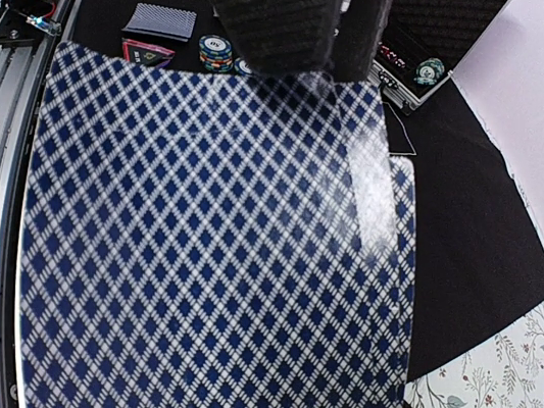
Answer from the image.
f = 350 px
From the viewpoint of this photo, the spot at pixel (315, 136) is 7 cm away.
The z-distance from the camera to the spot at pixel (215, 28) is 43 cm.
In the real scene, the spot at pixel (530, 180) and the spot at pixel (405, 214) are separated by 64 cm, point to point.
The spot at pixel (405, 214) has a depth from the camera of 6 cm.
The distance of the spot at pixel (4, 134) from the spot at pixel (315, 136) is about 33 cm.
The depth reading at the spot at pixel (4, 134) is 26 cm.
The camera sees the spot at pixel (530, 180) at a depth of 52 cm.
